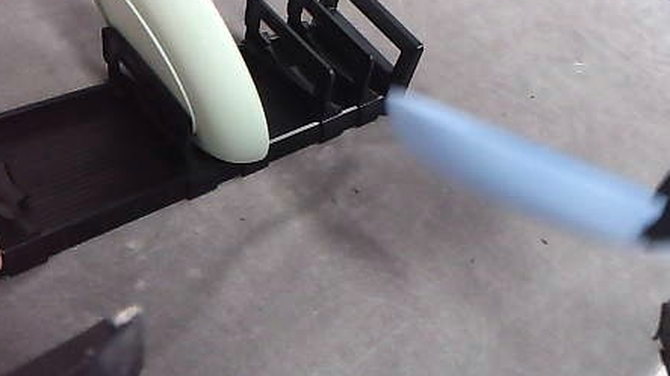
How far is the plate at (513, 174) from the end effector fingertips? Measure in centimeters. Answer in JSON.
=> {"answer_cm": 24.6}
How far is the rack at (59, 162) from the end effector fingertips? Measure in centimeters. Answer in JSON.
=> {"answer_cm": 43.1}
